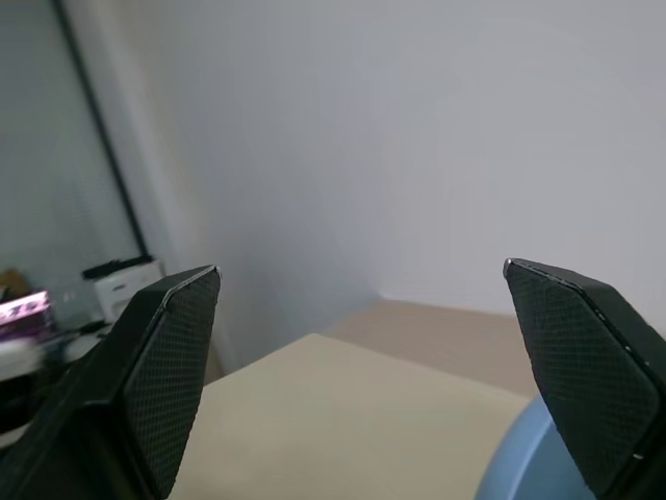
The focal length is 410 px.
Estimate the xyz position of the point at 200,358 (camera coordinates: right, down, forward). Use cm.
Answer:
(-2.6, 2.3, 8.4)

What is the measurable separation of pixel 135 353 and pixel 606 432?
7.6 cm

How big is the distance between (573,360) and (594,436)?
13 millimetres

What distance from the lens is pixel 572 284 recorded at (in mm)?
76

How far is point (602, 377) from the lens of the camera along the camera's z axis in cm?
6.7

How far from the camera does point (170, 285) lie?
3.03 inches

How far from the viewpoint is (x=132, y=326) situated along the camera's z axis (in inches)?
2.60

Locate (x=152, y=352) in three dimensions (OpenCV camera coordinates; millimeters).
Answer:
(-27, 16, 64)

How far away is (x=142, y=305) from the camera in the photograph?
0.071m

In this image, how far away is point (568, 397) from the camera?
0.252 ft

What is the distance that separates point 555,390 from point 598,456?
0.014 m

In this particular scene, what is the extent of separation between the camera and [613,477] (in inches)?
2.57

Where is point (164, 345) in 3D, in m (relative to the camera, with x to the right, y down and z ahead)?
(-0.027, 0.016, 0.068)

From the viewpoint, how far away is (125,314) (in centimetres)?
6.9

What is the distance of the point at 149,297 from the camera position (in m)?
0.073
